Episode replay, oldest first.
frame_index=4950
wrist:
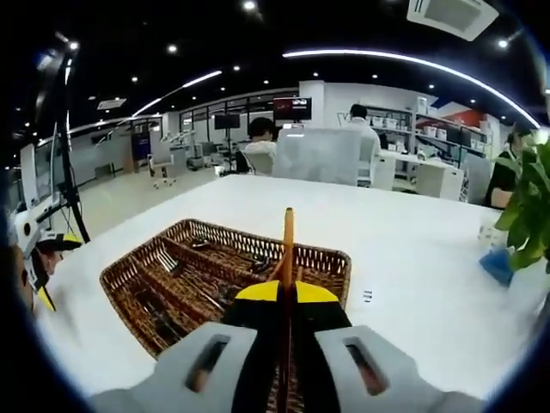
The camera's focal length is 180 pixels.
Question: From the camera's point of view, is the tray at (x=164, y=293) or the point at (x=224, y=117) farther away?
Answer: The point at (x=224, y=117).

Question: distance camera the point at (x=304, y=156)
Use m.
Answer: Approx. 0.92 meters.

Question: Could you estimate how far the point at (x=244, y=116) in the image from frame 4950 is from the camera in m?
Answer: Approx. 4.91 meters.

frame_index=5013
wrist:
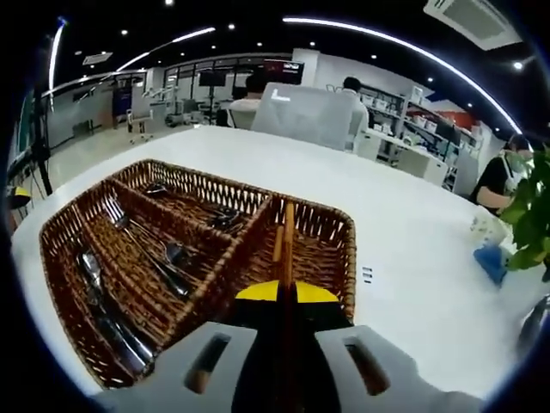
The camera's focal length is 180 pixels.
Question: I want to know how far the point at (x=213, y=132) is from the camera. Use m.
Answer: Approx. 0.67 meters.

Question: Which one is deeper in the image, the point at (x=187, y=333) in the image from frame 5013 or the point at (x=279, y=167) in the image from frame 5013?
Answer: The point at (x=279, y=167) in the image from frame 5013.

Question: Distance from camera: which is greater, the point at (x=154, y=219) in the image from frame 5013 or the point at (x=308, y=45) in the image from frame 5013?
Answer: The point at (x=308, y=45) in the image from frame 5013.

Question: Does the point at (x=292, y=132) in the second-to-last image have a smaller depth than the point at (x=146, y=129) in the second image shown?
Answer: Yes.

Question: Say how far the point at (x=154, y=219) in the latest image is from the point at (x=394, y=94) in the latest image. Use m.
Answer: Approx. 4.84 meters.

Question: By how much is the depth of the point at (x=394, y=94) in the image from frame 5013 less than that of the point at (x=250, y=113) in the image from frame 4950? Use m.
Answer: 1.68 meters.

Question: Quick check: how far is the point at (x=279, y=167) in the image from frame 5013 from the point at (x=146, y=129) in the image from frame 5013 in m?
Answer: Approx. 4.28 meters.

